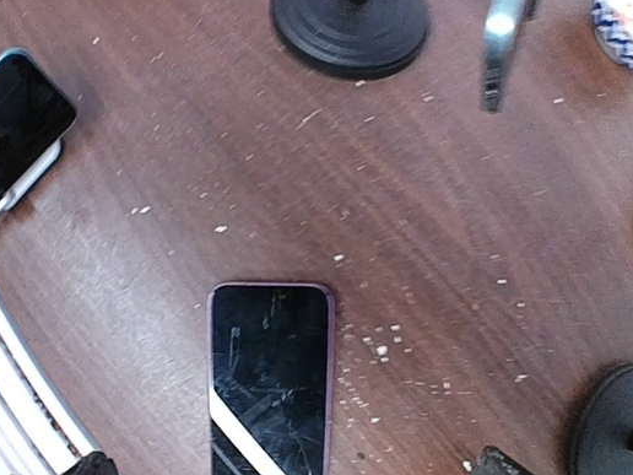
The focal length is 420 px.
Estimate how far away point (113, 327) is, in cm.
24.4
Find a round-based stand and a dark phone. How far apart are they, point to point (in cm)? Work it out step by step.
Round-based stand: pixel (358, 26), depth: about 24.3 cm
Dark phone: pixel (271, 328), depth: about 23.5 cm
Offset in the image plane: about 20.0 cm
Depth offset = 24.3 - 23.5 = 0.8 cm
Total distance = sqrt(offset in the image plane^2 + depth offset^2) = sqrt(20.0^2 + 0.8^2) = 20.0 cm
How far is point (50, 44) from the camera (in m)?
0.26
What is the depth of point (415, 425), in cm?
23.8
